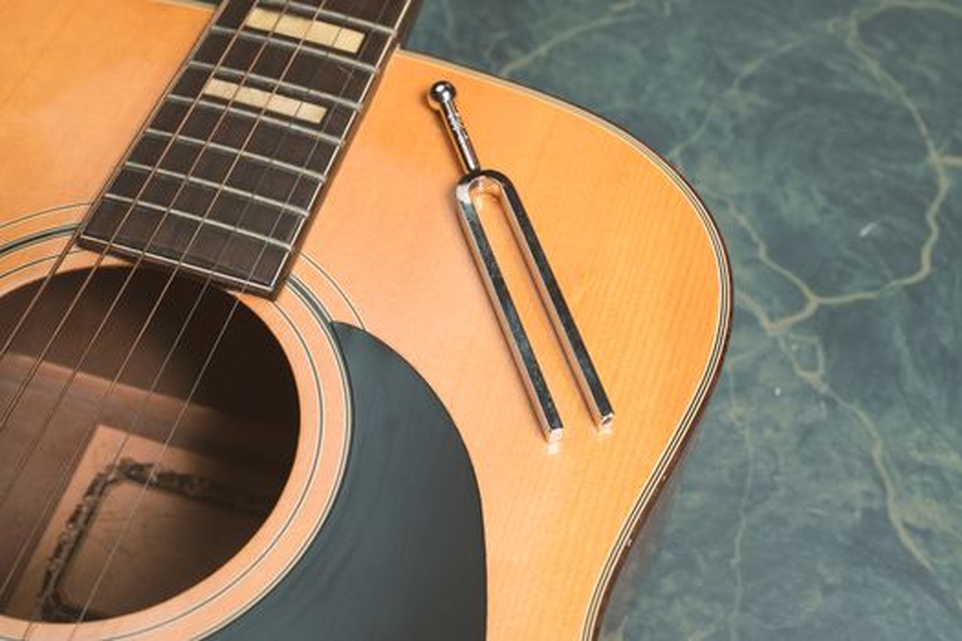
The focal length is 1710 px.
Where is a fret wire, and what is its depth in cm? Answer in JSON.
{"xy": [200, 220], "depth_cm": 48.7}
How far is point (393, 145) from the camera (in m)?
0.51
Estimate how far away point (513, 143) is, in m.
0.51
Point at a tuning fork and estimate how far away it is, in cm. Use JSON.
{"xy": [534, 268], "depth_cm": 48.7}
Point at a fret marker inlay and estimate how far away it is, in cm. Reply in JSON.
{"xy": [264, 99], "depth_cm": 50.7}
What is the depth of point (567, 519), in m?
0.46
